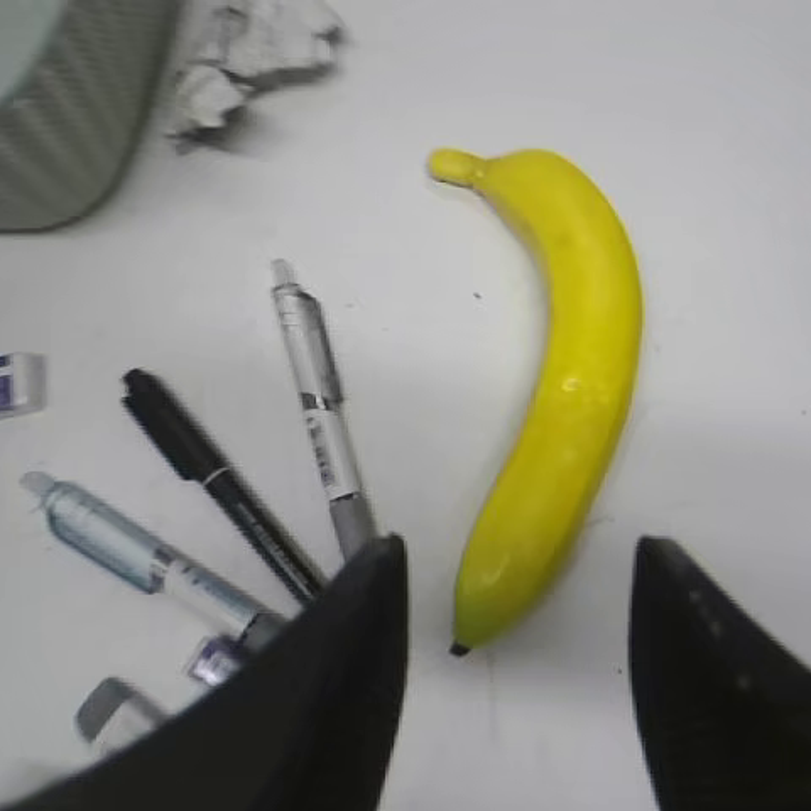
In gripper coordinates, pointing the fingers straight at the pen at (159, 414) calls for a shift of 0.12m to the left and 0.04m down.
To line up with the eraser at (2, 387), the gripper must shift left.
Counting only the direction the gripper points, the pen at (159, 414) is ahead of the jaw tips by 0.17m.
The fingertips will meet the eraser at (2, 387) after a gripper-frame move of 0.18m to the left, 0.03m down and 0.17m forward.
